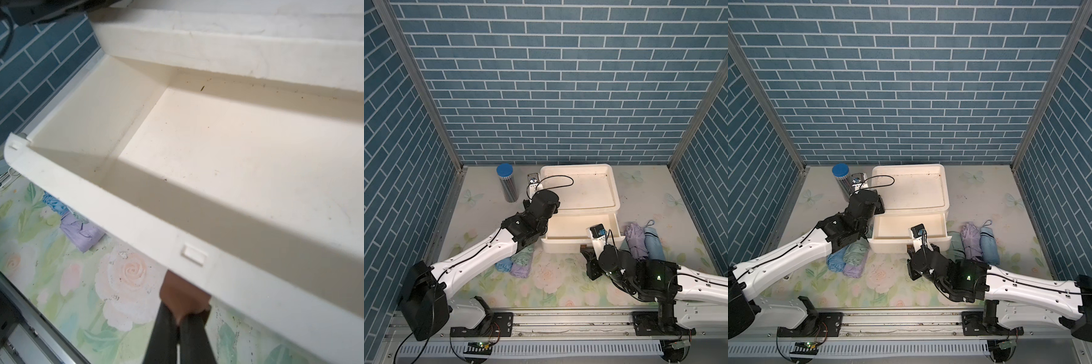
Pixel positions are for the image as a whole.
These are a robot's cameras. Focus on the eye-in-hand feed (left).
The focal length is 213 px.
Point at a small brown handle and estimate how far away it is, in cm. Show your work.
Location: (180, 293)
Endpoints: (160, 289), (199, 313)
Size in the image = √((199 - 160)² + (313 - 289)²) = 46 px
Physical size ≈ 1.7 cm
Distance = focal length × physical size / size in the image = 213 × 1.7 / 46 = 7.9 cm
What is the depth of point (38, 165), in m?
0.115
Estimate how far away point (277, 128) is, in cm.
14.8
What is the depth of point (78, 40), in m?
0.653
